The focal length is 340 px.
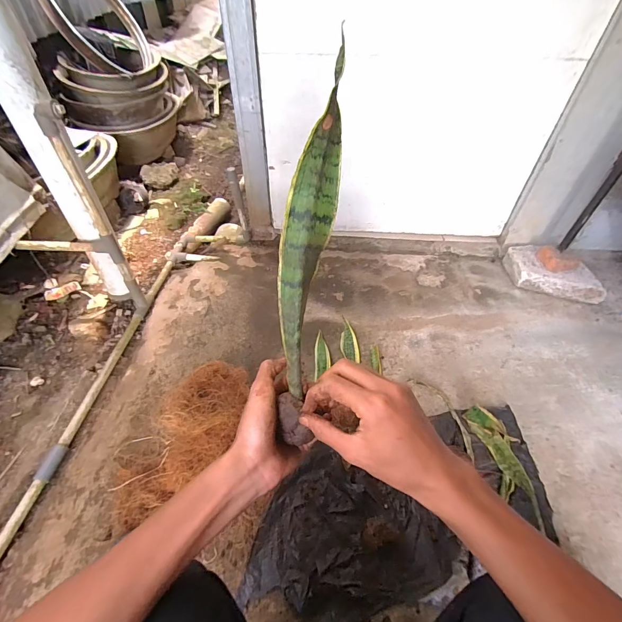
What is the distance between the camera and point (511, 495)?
68.1 centimetres

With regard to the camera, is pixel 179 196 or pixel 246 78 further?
pixel 179 196

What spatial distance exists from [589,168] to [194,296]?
48.23 inches

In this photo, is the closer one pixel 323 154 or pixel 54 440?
pixel 323 154

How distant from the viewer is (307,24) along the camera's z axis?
82.5cm

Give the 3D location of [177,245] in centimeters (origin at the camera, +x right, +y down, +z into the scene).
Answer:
(-49.8, -24.6, 127.6)

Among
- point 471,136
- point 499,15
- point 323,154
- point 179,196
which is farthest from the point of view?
point 179,196

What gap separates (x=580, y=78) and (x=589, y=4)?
0.487 ft

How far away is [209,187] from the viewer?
5.639 ft

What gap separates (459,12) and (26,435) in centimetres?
145.8

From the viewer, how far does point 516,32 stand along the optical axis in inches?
33.28

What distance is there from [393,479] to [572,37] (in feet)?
3.58

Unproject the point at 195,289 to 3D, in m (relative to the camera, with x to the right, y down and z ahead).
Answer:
(-0.375, -0.070, 1.111)

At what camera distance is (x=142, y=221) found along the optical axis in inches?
54.26

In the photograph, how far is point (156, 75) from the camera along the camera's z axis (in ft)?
5.21

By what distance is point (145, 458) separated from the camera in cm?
73.3

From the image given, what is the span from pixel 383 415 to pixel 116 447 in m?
0.73

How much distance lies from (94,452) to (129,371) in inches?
8.11

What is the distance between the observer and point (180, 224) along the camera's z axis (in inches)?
54.57

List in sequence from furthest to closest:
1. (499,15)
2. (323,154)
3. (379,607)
(499,15), (379,607), (323,154)

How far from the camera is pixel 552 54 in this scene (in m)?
0.84

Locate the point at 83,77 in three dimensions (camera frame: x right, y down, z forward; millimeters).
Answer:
(-922, -948, 1388)

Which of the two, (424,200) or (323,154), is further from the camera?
(424,200)
